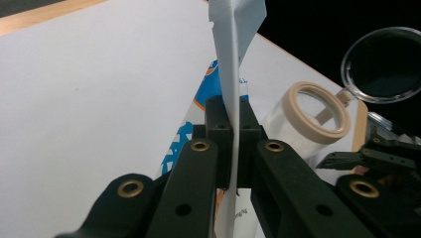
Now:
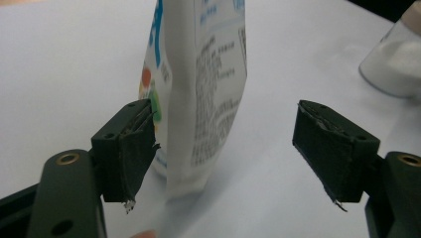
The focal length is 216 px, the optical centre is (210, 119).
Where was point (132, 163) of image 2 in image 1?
on the gripper
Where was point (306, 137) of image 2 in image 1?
on the gripper
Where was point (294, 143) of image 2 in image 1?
on the gripper
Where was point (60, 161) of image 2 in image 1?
on the gripper
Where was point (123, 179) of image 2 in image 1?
on the gripper
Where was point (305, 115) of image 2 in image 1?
on the gripper
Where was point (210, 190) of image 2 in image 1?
out of view
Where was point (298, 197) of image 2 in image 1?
out of view
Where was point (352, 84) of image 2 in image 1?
hidden
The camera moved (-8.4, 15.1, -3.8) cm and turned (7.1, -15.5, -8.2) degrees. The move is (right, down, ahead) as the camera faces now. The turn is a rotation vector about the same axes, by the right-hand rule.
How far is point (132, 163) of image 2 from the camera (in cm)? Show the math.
In image 1: it moves with the camera, so can't triangulate
Depth ≈ 7.8 cm
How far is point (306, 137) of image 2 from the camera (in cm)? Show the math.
In image 1: it moves with the camera, so can't triangulate
Depth ≈ 9.3 cm
